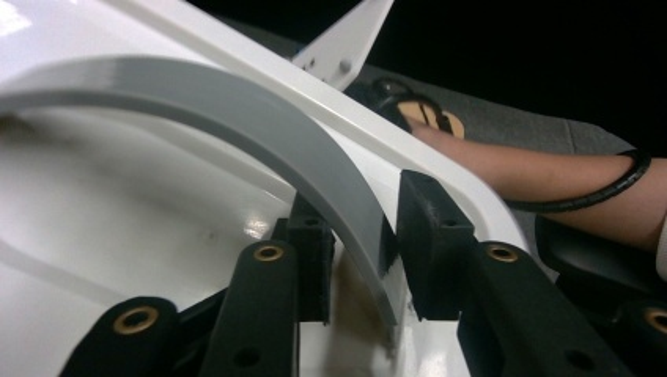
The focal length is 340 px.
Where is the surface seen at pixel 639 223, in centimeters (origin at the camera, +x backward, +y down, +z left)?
(-30.4, 3.1, -27.4)

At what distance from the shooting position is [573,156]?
31.6cm

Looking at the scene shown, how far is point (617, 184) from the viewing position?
11.77 inches

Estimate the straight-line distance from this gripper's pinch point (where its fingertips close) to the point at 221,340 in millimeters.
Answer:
70

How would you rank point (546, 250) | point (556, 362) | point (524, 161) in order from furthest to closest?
point (546, 250) → point (524, 161) → point (556, 362)

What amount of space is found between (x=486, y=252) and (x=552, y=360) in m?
0.028

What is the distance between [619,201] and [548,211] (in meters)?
0.058

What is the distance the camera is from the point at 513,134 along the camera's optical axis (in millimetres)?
1394

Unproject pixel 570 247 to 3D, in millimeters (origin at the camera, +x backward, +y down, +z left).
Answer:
(-326, 56, -227)

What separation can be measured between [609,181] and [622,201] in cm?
2.1

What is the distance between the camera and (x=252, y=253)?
0.072 metres

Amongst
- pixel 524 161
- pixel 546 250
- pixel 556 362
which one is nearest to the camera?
pixel 556 362

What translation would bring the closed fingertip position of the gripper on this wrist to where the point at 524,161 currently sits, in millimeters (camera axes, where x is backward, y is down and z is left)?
(-186, -32, -159)

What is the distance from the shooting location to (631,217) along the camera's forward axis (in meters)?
0.304

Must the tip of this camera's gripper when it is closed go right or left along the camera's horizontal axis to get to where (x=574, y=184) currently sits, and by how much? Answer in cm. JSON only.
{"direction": "right", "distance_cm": 20.6}

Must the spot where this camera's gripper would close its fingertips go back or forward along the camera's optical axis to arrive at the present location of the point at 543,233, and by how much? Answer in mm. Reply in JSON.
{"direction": "forward", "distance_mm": 225}

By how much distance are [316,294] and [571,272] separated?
0.334 m

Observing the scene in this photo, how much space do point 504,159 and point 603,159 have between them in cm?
10.1

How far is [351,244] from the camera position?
8.5 centimetres

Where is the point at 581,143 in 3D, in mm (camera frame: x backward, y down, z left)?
(-1458, -195, -1066)

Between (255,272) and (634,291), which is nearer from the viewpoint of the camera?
(255,272)

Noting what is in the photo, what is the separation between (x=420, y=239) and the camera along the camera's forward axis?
0.086 metres

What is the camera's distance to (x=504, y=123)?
1.416m

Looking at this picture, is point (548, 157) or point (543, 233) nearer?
point (548, 157)

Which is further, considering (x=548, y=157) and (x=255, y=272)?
(x=548, y=157)

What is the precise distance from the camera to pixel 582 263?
31.7 cm
